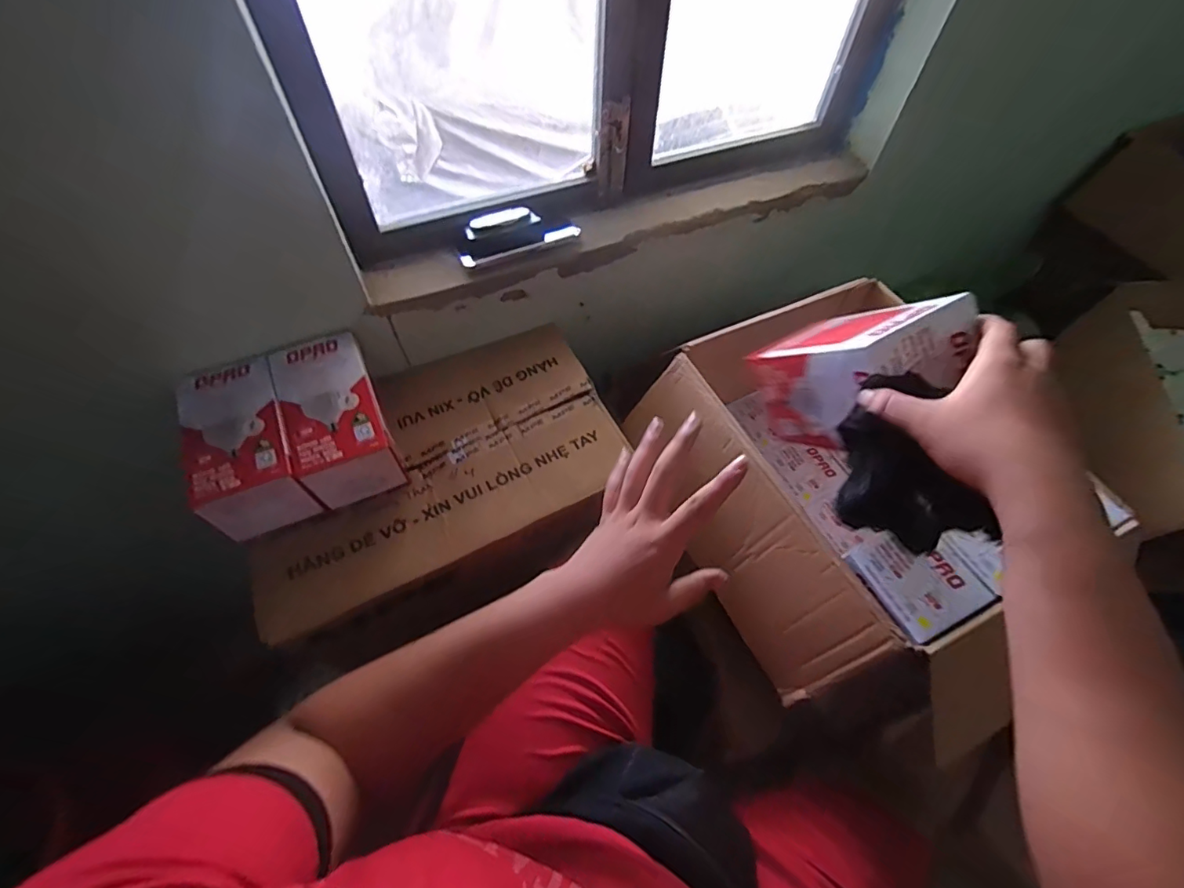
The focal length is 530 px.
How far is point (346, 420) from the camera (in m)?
0.603
